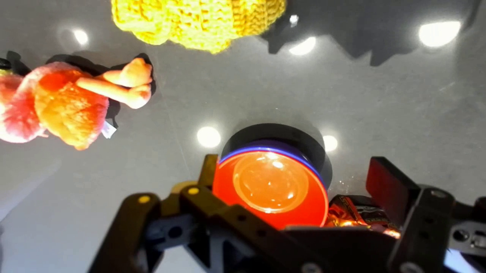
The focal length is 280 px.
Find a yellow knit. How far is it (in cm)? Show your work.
Location: (199, 24)
Edge pixels: (117, 26), (268, 26)
Size in pixels = 268 − 117 = 151 px
Actual size ≈ 14.0 cm
Depth = focal length × actual size ÷ size in pixels = 280 × 14.0 ÷ 151 = 26.0 cm
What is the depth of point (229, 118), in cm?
33.5
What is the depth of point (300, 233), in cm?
9.4
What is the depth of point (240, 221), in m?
0.09
